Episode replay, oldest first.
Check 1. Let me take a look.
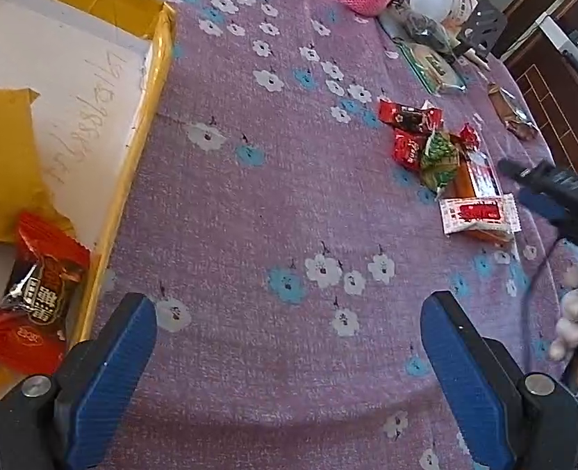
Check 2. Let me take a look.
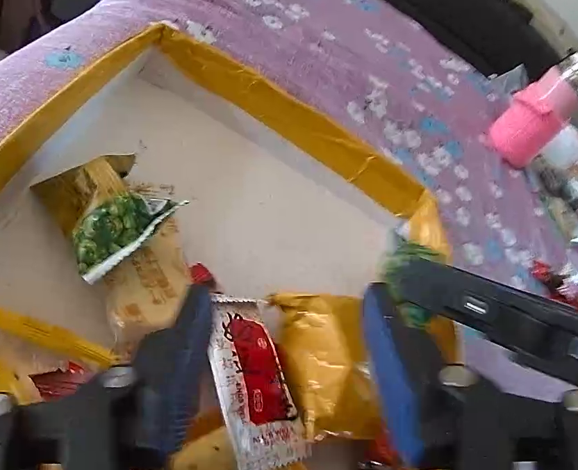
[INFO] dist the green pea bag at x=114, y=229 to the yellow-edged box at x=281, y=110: 150 mm.
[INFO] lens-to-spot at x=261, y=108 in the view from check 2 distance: 264 mm.
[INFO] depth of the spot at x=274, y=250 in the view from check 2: 235 mm.
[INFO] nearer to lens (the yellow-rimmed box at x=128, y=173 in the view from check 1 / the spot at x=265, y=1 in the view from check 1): The yellow-rimmed box at x=128, y=173 in the view from check 1.
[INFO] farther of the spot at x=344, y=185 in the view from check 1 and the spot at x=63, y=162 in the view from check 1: The spot at x=344, y=185 in the view from check 1.
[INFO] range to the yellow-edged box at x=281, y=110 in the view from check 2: 264 mm.
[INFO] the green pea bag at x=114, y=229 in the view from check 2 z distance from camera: 151 mm.
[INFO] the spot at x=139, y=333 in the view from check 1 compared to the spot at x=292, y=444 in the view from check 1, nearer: The spot at x=139, y=333 in the view from check 1.
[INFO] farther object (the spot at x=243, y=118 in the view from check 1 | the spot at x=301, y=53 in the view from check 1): The spot at x=301, y=53 in the view from check 1.
